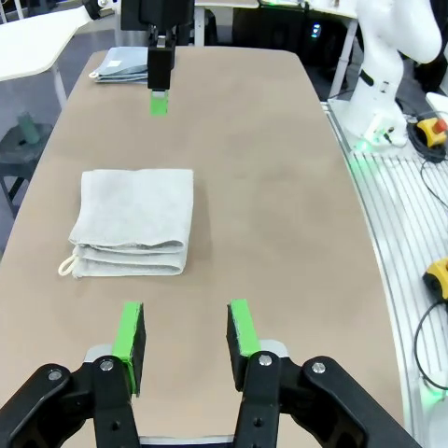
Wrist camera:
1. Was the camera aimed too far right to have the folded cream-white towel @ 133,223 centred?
yes
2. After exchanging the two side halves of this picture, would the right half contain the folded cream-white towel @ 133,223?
yes
